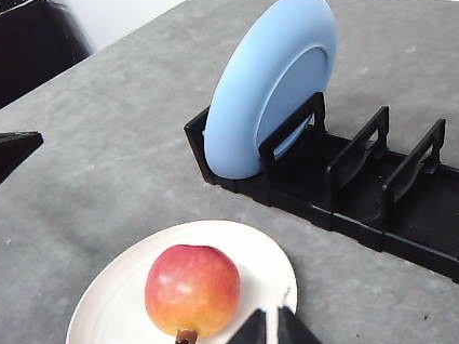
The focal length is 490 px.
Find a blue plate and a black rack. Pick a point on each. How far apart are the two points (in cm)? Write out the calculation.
Blue plate: at (281, 62), depth ~ 42.3 cm
Black rack: at (408, 206), depth ~ 47.2 cm
Offset across the image ~ 17.6 cm
Depth offset = 47.2 - 42.3 = 4.9 cm
Distance = sqrt(offset across the image**2 + depth offset**2) = sqrt(17.6**2 + 4.9**2) = 18.3 cm
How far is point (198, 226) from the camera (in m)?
0.485
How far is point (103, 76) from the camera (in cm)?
83.5
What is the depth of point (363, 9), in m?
0.814
